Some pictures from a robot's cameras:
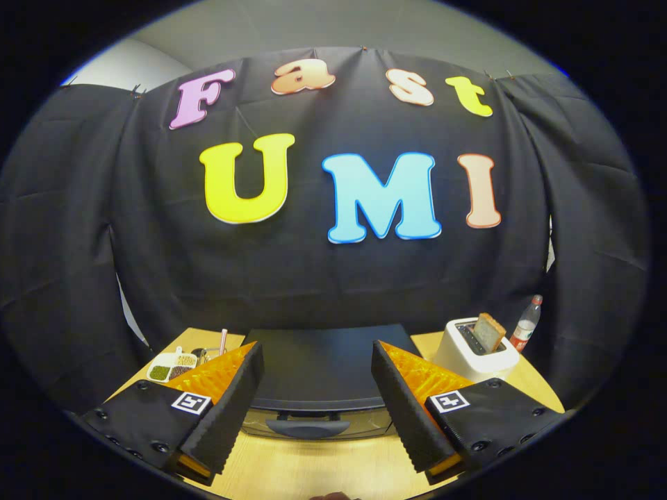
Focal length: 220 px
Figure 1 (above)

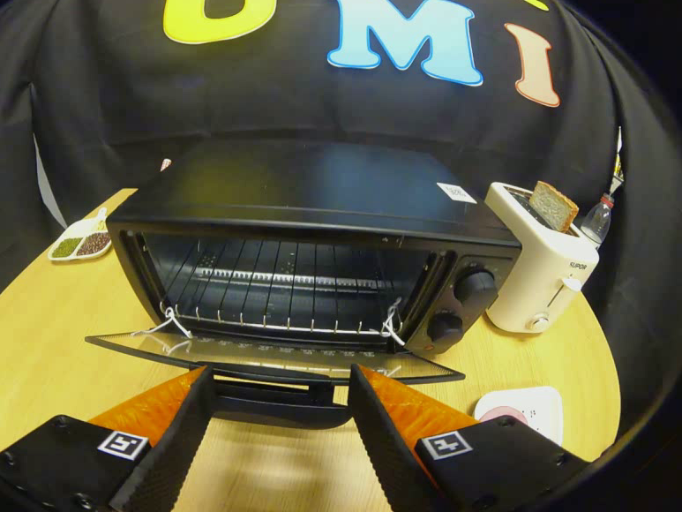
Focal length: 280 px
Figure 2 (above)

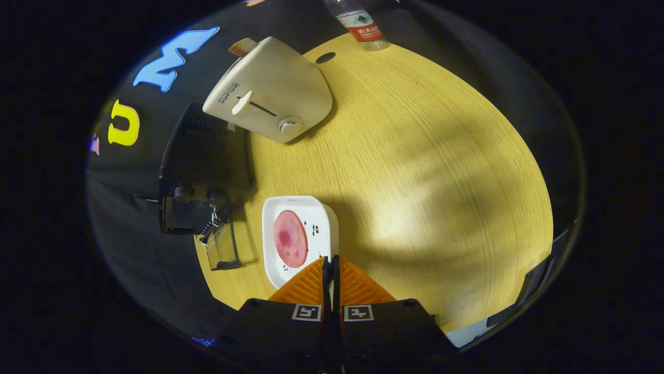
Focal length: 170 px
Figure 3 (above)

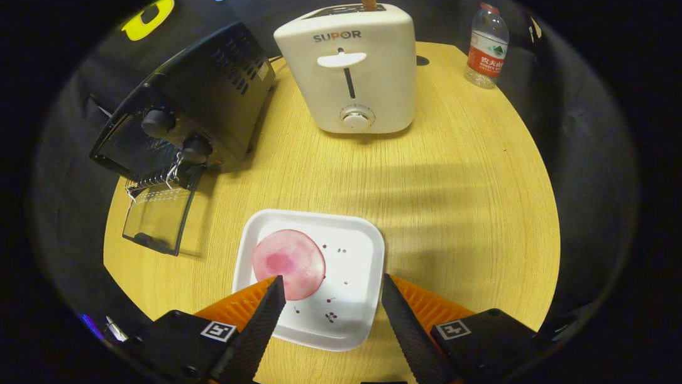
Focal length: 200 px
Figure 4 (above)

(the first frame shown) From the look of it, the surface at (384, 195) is 66.3 cm from the camera.
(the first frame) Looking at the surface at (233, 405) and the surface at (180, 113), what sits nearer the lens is the surface at (233, 405).
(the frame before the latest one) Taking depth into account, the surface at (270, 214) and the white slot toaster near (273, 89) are 19.6 cm apart.
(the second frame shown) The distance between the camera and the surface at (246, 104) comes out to 51.3 cm.
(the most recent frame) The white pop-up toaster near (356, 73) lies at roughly 15.9 cm from the camera.
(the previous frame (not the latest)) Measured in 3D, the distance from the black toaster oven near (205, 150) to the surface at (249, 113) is 13.3 cm.
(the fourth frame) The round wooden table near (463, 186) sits 19.3 cm from the camera.
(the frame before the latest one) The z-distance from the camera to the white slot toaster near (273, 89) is 16.4 cm.
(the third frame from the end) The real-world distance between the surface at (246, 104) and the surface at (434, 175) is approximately 47.1 cm.
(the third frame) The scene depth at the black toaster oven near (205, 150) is 22.5 cm.
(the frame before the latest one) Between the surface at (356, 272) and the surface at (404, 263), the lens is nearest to the surface at (356, 272).
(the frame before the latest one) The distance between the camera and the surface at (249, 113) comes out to 18.4 cm.
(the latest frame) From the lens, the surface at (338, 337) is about 14.0 cm away.
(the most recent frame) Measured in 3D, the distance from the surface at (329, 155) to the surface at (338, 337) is 23.0 cm.
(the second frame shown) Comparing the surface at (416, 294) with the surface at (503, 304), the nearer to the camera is the surface at (416, 294).
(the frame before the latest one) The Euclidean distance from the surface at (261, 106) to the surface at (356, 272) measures 24.1 cm.
